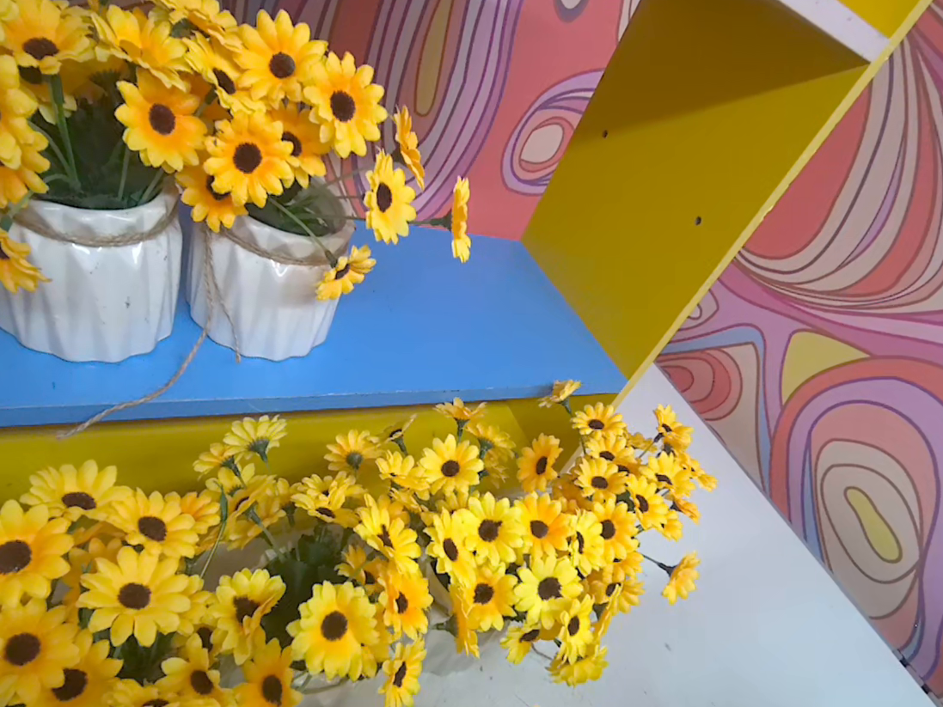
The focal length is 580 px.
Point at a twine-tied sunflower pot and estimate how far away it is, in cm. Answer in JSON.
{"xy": [100, 309], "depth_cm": 27.9}
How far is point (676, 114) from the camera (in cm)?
46.1
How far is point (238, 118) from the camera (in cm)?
24.0
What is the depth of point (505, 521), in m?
0.318
